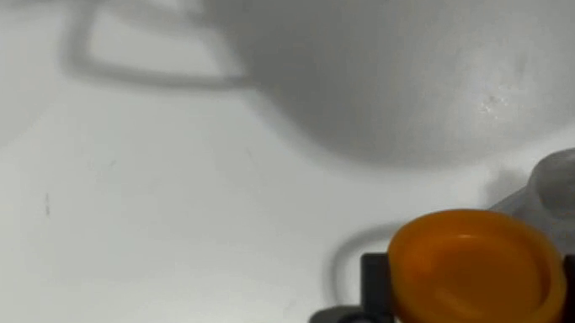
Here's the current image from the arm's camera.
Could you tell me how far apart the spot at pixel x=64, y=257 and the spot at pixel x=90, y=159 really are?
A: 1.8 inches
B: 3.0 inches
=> A
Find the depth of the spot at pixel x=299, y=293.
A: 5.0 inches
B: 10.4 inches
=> B
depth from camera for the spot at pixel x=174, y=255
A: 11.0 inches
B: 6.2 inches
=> A
